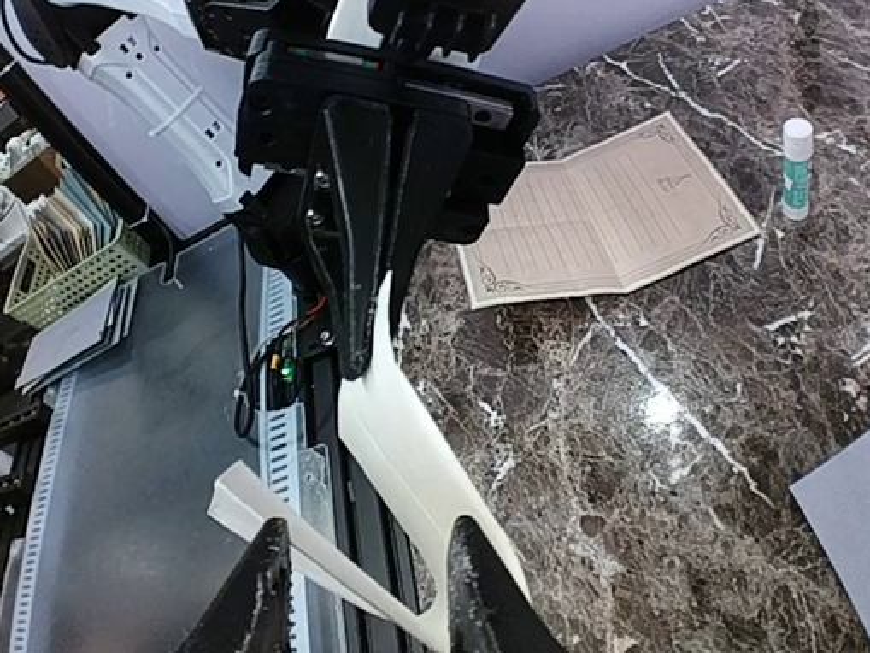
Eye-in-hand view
From the camera's viewpoint, would 'go right of the letter at (426, 457)' be a good hint for finding the glue stick at (797, 166)?
Answer:
Yes
From the camera's view, which way should the letter at (426, 457) not be slid if it is meant to get closer to the glue stick at (797, 166) sideways: left or right?
Answer:
Left
Moving straight at a fixed speed, which of the glue stick at (797, 166) or the letter at (426, 457) would take the camera fewer seconds to touch?
Answer:
The letter
